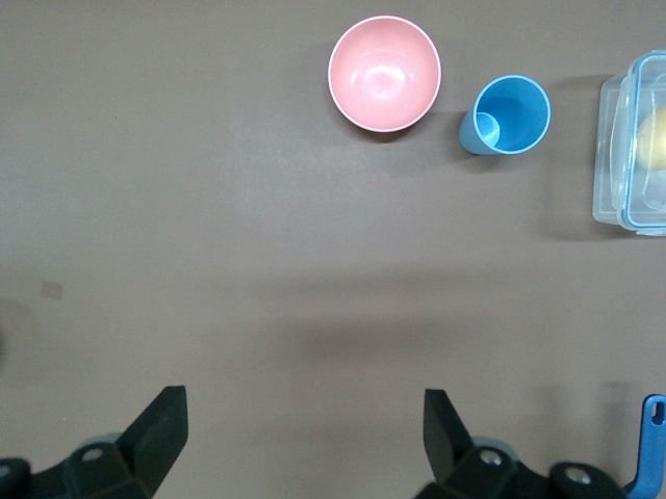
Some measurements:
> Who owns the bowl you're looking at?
Can't tell from the photo.
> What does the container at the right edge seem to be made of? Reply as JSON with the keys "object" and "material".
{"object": "container", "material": "clear plastic"}
> how far apart pixel (x=14, y=258) and pixel (x=539, y=119)
I need it in millimeters. Number only.
713
> Pixel (x=539, y=119) vs pixel (x=523, y=220), which is nearer the lens?
pixel (x=539, y=119)
> What's the straight distance from the pink bowl at (x=384, y=73) over to the blue cup at (x=509, y=115)? I need it in millimeters. Number only.
167
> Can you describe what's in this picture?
A few pieces of tableware and a clear container with something pale yellow inside sit on a plain greyish surface, with my black gripper fingers at the bottom and part of a blue handle in the lower right corner.
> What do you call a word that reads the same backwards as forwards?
A palindrome.
